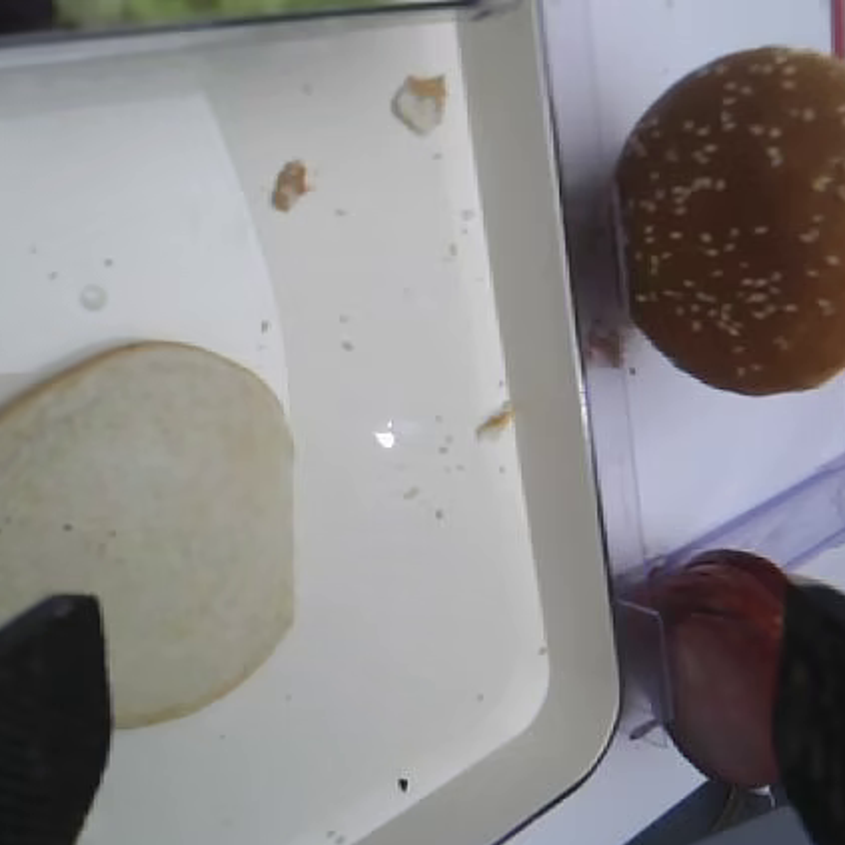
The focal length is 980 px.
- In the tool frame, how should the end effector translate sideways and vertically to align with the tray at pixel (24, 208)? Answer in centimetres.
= left: 8.9 / up: 3.8
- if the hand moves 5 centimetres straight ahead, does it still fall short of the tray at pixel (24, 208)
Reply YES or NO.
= YES.
